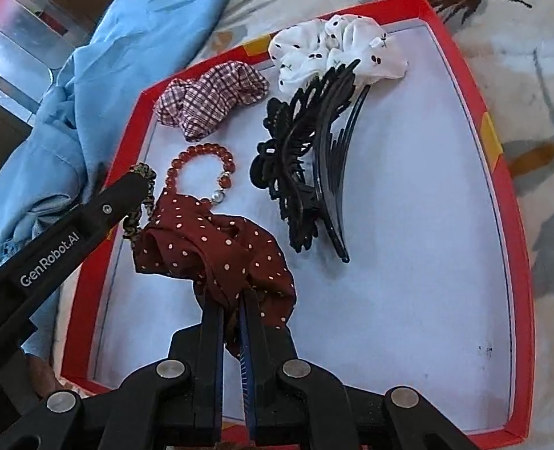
Give the 3D distance separating the spot at pixel (x=121, y=401) and the spot at pixel (x=401, y=147). Answer: Just about 17.8 cm.
Give the 3D distance separating the spot at pixel (x=371, y=220) and the spot at pixel (x=178, y=224). Answer: Just about 9.8 cm.
Give the 3D distance separating the spot at pixel (x=8, y=23) and the spot at pixel (x=264, y=422). Answer: Just about 111.0 cm.
Please report the distance between the lens and the spot at pixel (x=8, y=23). Answer: It's about 64.0 cm away.
Estimate the distance between the camera and the spot at pixel (x=371, y=220). Answer: I'd say 17.5 cm.
Estimate the camera's range to the spot at pixel (x=401, y=147). Answer: Estimated at 18.4 cm.
Which one is farther, camera-wise: the spot at pixel (x=121, y=401) or the spot at pixel (x=178, y=224)? Answer: My answer is the spot at pixel (x=178, y=224).
